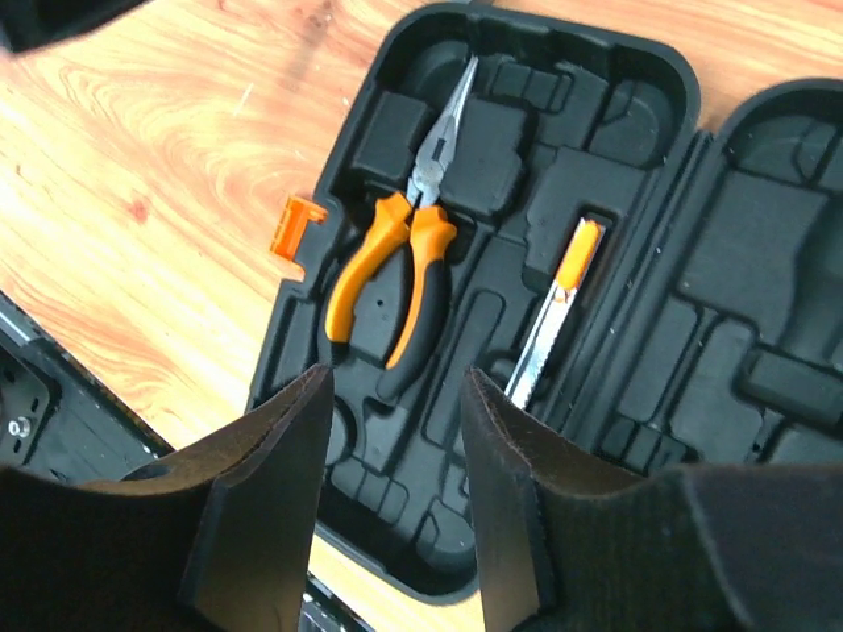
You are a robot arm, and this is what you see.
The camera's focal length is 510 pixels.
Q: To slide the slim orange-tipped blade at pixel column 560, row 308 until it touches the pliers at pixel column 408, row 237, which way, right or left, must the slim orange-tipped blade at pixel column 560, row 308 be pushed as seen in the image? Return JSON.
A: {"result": "left"}
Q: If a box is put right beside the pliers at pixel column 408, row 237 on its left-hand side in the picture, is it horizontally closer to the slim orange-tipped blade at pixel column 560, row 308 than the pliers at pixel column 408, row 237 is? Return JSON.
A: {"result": "no"}
